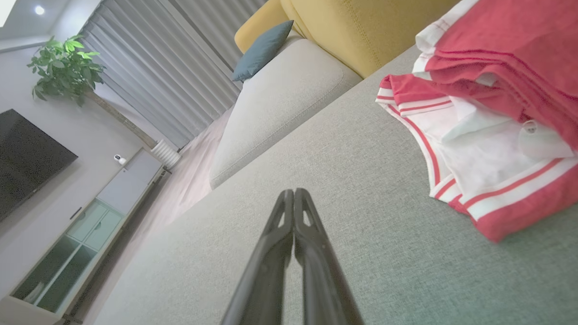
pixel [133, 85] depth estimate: 3.68 m
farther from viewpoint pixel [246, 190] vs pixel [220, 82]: pixel [220, 82]
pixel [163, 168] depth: 3.21 m
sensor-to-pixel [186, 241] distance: 0.41 m
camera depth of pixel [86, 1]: 2.97 m
